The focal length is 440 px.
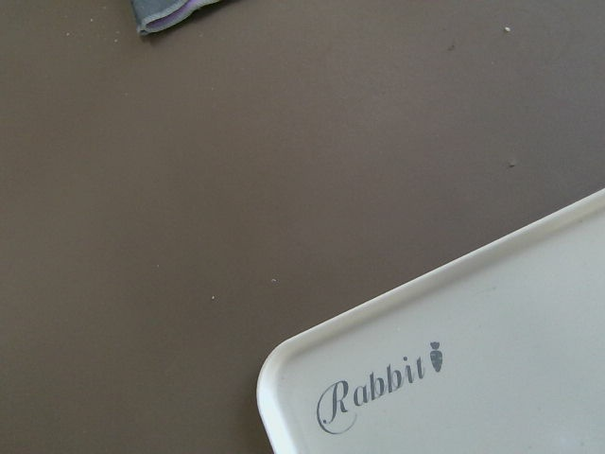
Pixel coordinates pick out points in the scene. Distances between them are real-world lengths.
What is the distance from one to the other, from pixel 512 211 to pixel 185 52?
0.283 meters

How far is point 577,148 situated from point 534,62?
0.215 ft

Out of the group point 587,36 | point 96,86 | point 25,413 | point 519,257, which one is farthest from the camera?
point 96,86

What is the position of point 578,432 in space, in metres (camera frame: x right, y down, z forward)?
(0.149, 0.112, 0.235)

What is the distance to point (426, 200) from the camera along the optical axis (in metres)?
0.287

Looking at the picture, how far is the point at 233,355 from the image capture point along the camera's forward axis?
0.972 ft

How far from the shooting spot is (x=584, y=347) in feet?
0.798

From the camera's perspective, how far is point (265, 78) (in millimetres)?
340

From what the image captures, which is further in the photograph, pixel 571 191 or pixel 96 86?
pixel 96 86

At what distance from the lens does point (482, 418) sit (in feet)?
0.815

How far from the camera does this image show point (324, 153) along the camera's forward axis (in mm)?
313

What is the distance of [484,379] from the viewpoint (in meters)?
0.252

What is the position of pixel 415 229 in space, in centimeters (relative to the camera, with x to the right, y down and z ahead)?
(7.3, 0.2, 28.4)

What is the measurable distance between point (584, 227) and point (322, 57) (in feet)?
0.695

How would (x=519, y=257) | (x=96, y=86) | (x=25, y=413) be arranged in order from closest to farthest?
(x=519, y=257), (x=25, y=413), (x=96, y=86)

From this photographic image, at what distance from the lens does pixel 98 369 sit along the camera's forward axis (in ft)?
1.050

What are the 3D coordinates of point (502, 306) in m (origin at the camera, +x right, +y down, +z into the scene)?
(0.118, 0.048, 0.259)

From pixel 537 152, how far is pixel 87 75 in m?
0.370

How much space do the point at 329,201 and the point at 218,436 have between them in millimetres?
172

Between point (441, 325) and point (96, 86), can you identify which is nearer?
point (441, 325)

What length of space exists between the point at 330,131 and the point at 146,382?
0.221m

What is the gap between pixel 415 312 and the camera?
10.64 inches
